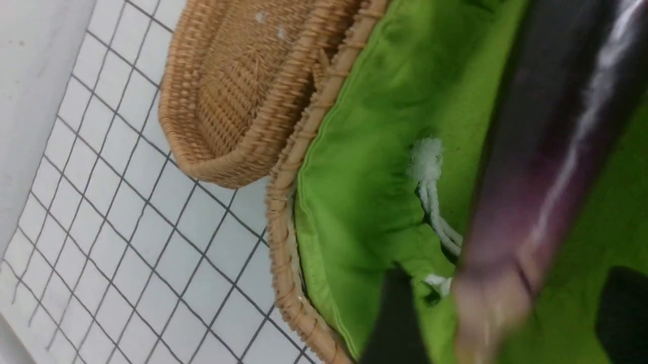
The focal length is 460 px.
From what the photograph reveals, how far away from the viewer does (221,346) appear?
380 millimetres

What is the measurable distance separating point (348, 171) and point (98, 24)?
38.0 cm

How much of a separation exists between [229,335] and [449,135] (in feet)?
0.821

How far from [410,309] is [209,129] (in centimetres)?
25.4

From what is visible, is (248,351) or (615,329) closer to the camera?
(615,329)

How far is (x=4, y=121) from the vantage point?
1.540ft

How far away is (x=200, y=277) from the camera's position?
0.391 m

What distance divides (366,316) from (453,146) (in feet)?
0.323

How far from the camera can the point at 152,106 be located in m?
0.417

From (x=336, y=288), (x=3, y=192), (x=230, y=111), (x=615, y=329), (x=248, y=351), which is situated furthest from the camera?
(x=3, y=192)

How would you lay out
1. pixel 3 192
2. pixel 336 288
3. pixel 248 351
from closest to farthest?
1. pixel 336 288
2. pixel 248 351
3. pixel 3 192

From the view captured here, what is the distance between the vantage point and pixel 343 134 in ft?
0.632

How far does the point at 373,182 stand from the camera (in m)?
0.217

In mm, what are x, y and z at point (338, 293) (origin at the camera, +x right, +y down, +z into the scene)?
(5, 43, 184)

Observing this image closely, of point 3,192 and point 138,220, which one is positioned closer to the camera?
point 138,220

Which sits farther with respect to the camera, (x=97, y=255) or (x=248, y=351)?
(x=97, y=255)

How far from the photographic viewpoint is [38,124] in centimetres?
49.9

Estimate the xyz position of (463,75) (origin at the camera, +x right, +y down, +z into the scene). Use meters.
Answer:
(0.065, -0.054, 0.221)

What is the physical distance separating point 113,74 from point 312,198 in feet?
1.146

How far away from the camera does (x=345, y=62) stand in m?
0.173

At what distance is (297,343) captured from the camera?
0.342 meters

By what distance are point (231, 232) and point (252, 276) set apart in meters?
0.041

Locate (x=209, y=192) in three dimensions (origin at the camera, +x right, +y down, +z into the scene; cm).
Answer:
(-9.9, 0.4, 38.5)
